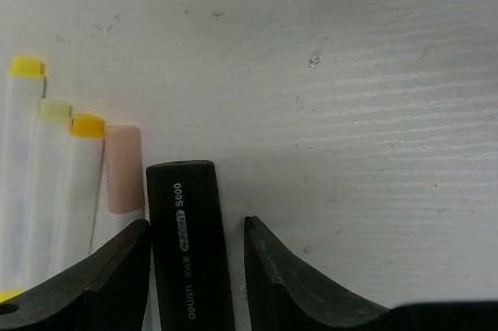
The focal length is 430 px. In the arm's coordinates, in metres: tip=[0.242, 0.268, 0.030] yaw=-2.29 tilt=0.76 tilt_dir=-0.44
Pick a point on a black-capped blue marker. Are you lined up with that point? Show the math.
Black-capped blue marker: pixel (184, 196)
Spot straight below the gripper: (197, 227)
Error right in the picture ≈ -0.001 m
Error up in the picture ≈ 0.013 m
Picture right, in the arm's axes = (cos(yaw), sin(yaw)) = (cos(-2.29), sin(-2.29)) = (-0.659, -0.752)
Picture up, in the arm's axes = (-sin(yaw), cos(yaw)) = (0.752, -0.659)
Move = error right × picture right + error up × picture up = -0.001 × (-0.659, -0.752) + 0.013 × (0.752, -0.659) = (0.010, -0.008) m
New position = tip + move = (0.242, 0.268) + (0.010, -0.008) = (0.252, 0.260) m
Distance to move = √(0.010² + (-0.008)²) = 0.013 m
Lined up (within 0.02 m)? 0.013 < 0.02, so yes
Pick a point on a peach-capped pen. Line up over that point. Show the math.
Peach-capped pen: pixel (122, 180)
Spot straight below the gripper: (197, 227)
Error right in the picture ≈ -0.027 m
Error up in the picture ≈ 0.016 m
Picture right, in the arm's axes = (cos(yaw), sin(yaw)) = (cos(-2.29), sin(-2.29)) = (-0.659, -0.752)
Picture up, in the arm's axes = (-sin(yaw), cos(yaw)) = (0.752, -0.659)
Move = error right × picture right + error up × picture up = -0.027 × (-0.659, -0.752) + 0.016 × (0.752, -0.659) = (0.030, 0.010) m
New position = tip + move = (0.242, 0.268) + (0.030, 0.010) = (0.272, 0.278) m
Distance to move = √(0.030² + 0.010²) = 0.032 m
Lined up already (within 0.02 m)? 0.032 ≥ 0.02, so no
